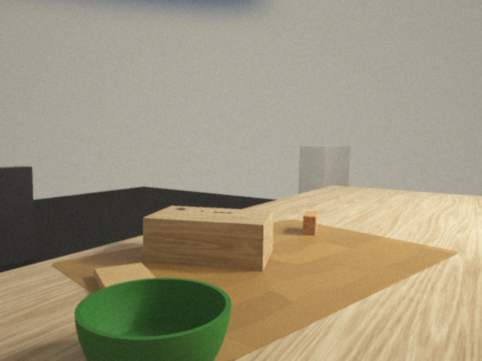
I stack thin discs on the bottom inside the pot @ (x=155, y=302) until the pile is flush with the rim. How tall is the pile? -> 3.5 centimetres
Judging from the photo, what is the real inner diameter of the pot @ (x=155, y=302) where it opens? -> 9.9 centimetres
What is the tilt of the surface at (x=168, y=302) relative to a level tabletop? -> 74°
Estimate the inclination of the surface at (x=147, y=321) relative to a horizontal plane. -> 65°
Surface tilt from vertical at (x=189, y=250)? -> 0°
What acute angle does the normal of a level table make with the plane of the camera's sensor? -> 6°
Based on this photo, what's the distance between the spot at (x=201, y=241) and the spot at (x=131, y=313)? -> 19.2 centimetres
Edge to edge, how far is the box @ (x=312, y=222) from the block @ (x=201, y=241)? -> 12.0 centimetres
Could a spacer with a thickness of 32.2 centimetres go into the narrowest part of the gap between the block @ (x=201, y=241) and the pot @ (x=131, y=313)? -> No
